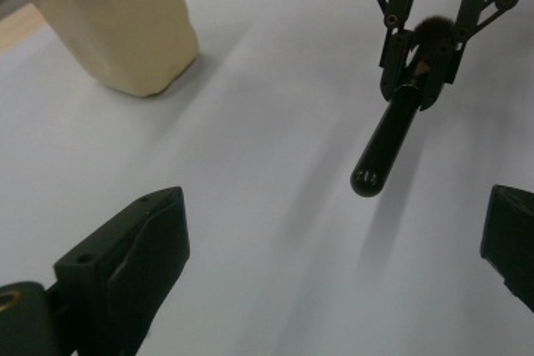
open gripper how much for the black handle seen at (374,166)?
=> approx. 1.5 cm
